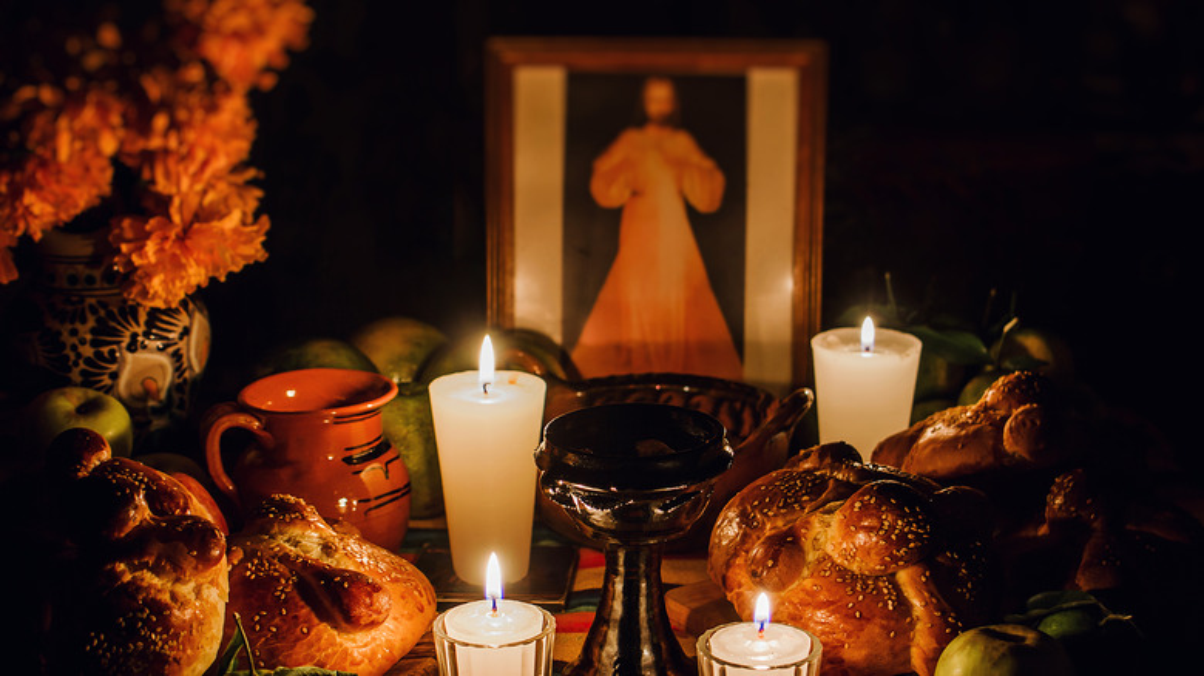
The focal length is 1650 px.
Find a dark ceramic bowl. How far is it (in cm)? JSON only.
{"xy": [695, 392], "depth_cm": 128.5}
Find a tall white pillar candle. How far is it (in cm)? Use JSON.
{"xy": [487, 463], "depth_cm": 117.7}
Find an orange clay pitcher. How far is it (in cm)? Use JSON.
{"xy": [317, 448], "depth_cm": 115.0}
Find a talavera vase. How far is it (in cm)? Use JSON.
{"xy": [113, 332], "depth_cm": 120.4}
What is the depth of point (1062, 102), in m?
1.450
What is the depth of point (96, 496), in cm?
98.4
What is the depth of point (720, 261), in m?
1.353
